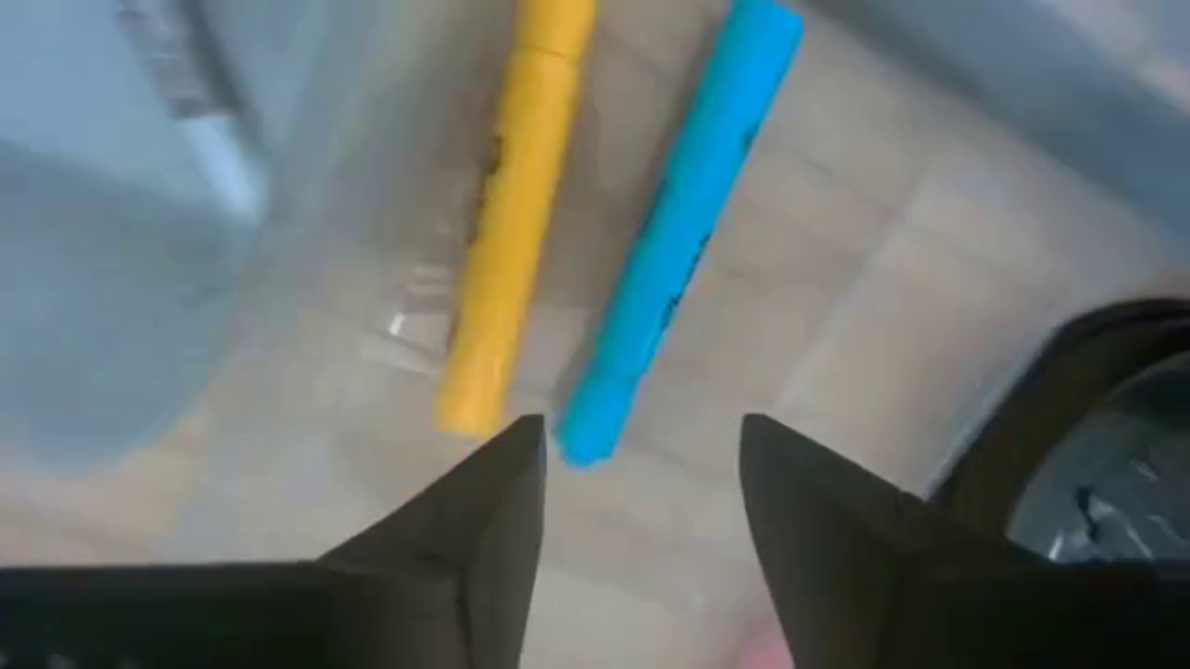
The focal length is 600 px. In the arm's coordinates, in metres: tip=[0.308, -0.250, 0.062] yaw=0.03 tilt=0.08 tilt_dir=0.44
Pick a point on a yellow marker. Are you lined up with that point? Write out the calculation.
Yellow marker: pixel (517, 229)
Where the gripper would land: (618, 349)
Gap right in the picture ≈ -0.025 m
Gap up in the picture ≈ 0.031 m
Picture right, in the arm's axes = (cos(yaw), sin(yaw)) = (cos(0.03), sin(0.03)) = (1.000, 0.030)
Picture up, in the arm's axes = (-sin(yaw), cos(yaw)) = (-0.030, 1.000)
Move = gap right × picture right + gap up × picture up = -0.025 × (1.000, 0.030) + 0.031 × (-0.030, 1.000) = (-0.026, 0.030) m
Goal = tip + move = (0.308, -0.250) + (-0.026, 0.030) = (0.282, -0.220) m
Length of the move = √((-0.026)² + 0.030²) = 0.040 m
Lined up (within 0.02 m)? 0.040 ≥ 0.02, so no
